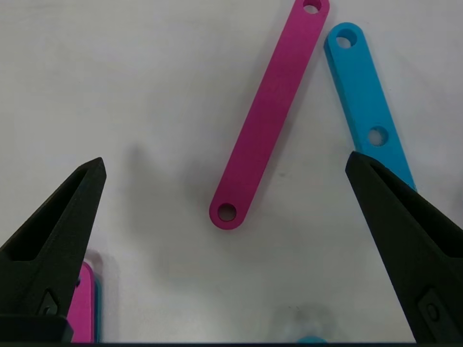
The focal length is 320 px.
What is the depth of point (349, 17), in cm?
16.1
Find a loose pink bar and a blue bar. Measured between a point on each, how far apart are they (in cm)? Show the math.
Loose pink bar: pixel (269, 113), depth ~ 15.1 cm
Blue bar: pixel (365, 104), depth ~ 14.9 cm
Difference across the image ~ 4.6 cm
Depth difference = 15.1 - 14.9 = 0.2 cm
Distance = sqrt(difference across the image**2 + depth difference**2) = sqrt(4.6**2 + 0.2**2) = 4.6 cm
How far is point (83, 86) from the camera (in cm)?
16.7
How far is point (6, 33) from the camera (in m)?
0.17
